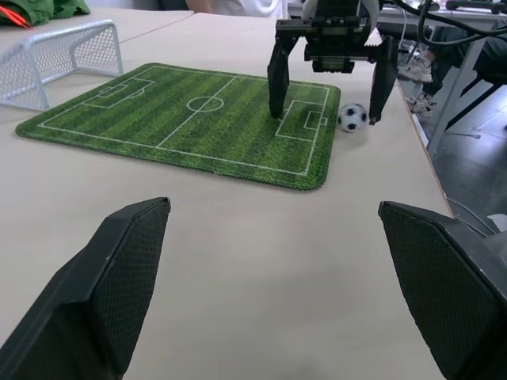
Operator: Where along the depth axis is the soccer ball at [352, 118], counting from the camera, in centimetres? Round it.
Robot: 25
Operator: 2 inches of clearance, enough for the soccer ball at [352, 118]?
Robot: Yes
